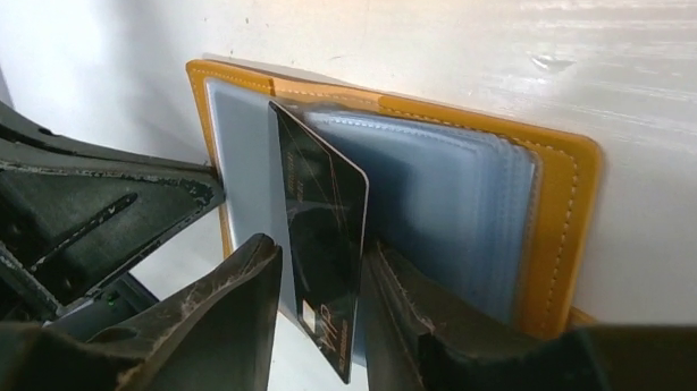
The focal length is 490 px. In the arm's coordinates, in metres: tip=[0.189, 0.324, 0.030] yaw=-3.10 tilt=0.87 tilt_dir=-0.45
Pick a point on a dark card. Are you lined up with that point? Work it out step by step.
Dark card: at (326, 184)
Where the gripper would land if lowered vertically: (329, 239)
Error right in the image: about -0.003 m
Error up in the image: about 0.017 m
Image right, in the arm's axes = (cos(yaw), sin(yaw)) = (cos(-3.10), sin(-3.10)) = (-0.999, -0.042)
Image up, in the arm's axes = (-sin(yaw), cos(yaw)) = (0.042, -0.999)
Move = error right * image right + error up * image up = -0.003 * (-0.999, -0.042) + 0.017 * (0.042, -0.999) = (0.004, -0.017) m
Goal = tip + move = (0.189, 0.324) + (0.004, -0.017) = (0.193, 0.307) m
Length of the move = sqrt(0.004^2 + (-0.017)^2) = 0.017 m
Lined up (within 0.02 m)? 0.017 < 0.02, so yes
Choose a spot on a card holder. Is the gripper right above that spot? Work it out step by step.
Card holder: at (567, 153)
Where the gripper would land if lowered vertically: (329, 239)
Error right in the image: about 0.057 m
Error up in the image: about 0.044 m
Image right, in the arm's axes = (cos(yaw), sin(yaw)) = (cos(-3.10), sin(-3.10)) = (-0.999, -0.042)
Image up, in the arm's axes = (-sin(yaw), cos(yaw)) = (0.042, -0.999)
Move = error right * image right + error up * image up = 0.057 * (-0.999, -0.042) + 0.044 * (0.042, -0.999) = (-0.055, -0.046) m
Goal = tip + move = (0.189, 0.324) + (-0.055, -0.046) = (0.134, 0.278) m
Length of the move = sqrt((-0.055)^2 + (-0.046)^2) = 0.072 m
Lined up (within 0.02 m)? 0.072 >= 0.02, so no
